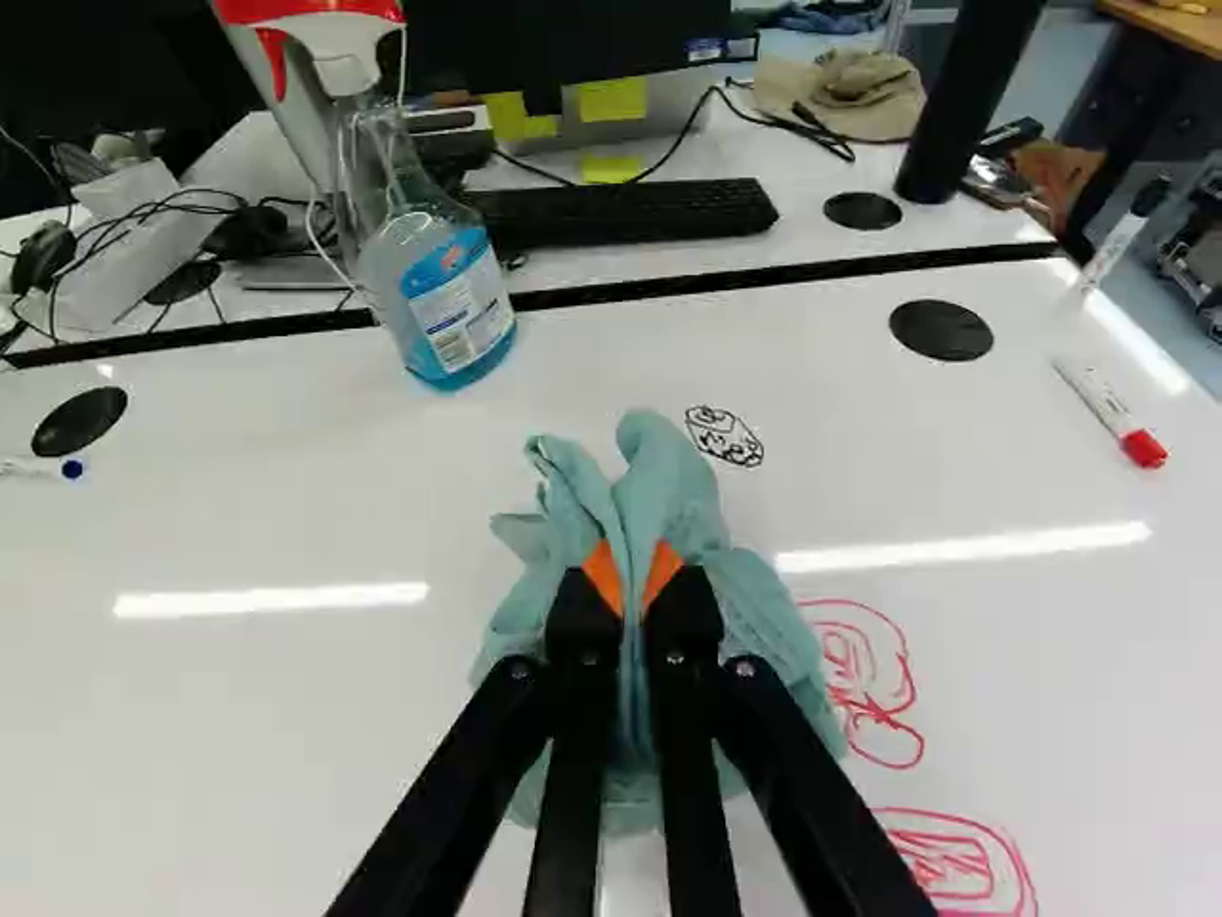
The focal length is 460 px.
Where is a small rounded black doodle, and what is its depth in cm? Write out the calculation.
Location: (726, 436)
Edges: (684, 415), (762, 455)
Apparent size = sqrt((762 - 684)^2 + (455 - 415)^2) = 88 px
True size ≈ 7.2 cm
Distance from the camera = focal length * true size / apparent size = 460 * 7.2 / 88 = 37.6 cm
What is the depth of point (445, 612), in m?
0.299
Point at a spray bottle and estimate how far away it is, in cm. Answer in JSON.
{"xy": [455, 316], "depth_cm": 36.9}
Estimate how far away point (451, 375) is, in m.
0.401
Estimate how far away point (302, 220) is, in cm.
58.4
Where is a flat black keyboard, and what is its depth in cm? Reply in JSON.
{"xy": [623, 214], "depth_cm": 52.1}
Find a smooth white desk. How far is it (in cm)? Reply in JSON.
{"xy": [251, 744], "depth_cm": 25.9}
